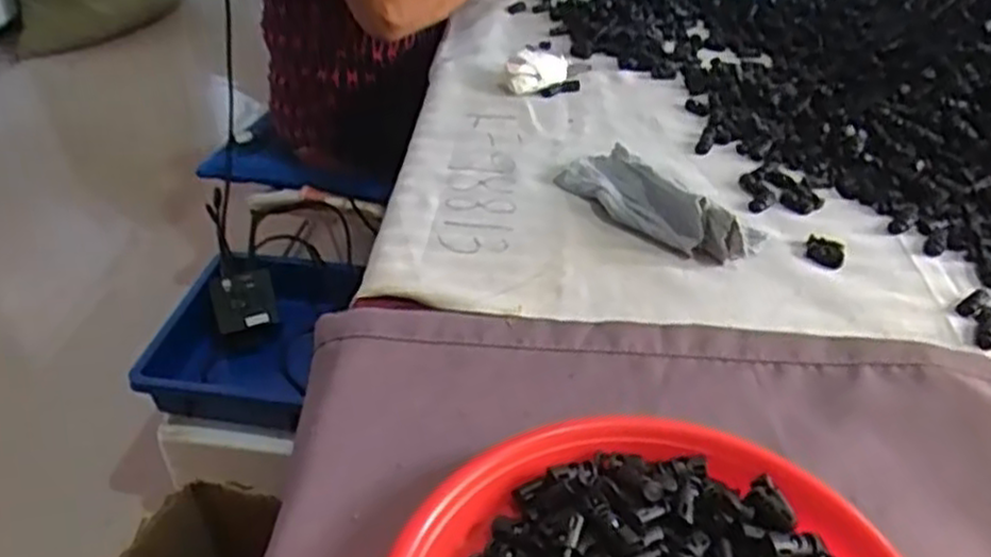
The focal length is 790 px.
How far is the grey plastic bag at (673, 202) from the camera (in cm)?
65.5
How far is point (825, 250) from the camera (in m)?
0.610
